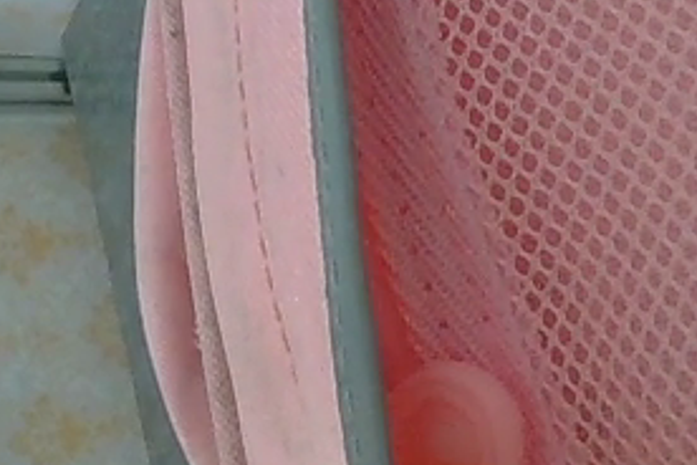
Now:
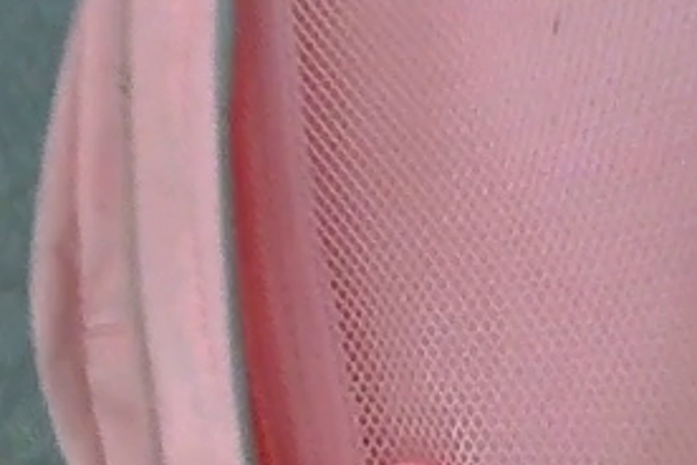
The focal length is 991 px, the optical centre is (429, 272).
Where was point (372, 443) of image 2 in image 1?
moved
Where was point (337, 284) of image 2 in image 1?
moved
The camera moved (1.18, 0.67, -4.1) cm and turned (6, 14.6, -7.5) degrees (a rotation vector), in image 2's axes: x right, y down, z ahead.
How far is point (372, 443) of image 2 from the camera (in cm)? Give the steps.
In image 1: it moved, so can't triangulate
Estimated depth ≈ 16.8 cm
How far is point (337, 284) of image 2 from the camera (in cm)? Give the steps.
In image 1: it moved, so can't triangulate
Estimated depth ≈ 17.3 cm
